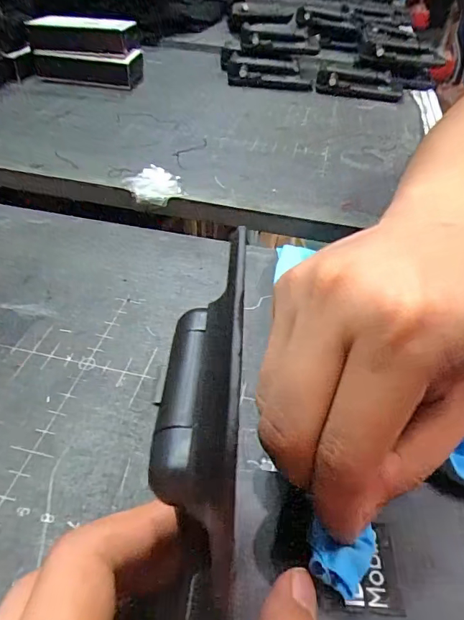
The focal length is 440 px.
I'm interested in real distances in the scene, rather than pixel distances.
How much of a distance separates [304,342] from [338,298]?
17mm

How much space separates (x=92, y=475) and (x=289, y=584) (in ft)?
0.291

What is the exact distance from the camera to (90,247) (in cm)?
29.5

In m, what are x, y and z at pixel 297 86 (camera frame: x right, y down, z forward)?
(0.085, -0.288, 0.568)

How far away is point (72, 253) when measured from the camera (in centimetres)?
28.9

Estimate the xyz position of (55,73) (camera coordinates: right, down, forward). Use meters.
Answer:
(-0.218, -0.293, 0.544)

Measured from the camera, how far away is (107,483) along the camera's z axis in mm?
178

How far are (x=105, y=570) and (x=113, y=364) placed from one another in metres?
0.126

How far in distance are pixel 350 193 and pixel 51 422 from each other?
0.287 metres

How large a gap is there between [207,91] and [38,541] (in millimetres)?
531

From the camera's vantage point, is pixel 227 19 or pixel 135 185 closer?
pixel 135 185

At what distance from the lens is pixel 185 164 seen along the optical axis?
39.2 centimetres

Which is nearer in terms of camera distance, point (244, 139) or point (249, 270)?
point (249, 270)

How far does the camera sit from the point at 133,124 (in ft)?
1.500

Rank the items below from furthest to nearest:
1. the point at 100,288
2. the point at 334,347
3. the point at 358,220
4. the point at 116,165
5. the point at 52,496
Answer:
the point at 116,165
the point at 358,220
the point at 100,288
the point at 52,496
the point at 334,347

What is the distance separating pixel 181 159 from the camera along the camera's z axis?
40.1 cm

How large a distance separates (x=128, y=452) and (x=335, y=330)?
110mm

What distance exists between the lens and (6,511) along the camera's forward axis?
16.8 cm

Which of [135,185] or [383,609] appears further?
[135,185]

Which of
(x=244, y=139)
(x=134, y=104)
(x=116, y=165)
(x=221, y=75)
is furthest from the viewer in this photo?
(x=221, y=75)

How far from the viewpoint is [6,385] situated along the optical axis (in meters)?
0.210

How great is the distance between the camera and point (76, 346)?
23.1 cm

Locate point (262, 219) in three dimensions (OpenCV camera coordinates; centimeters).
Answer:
(2.4, -7.0, 34.0)
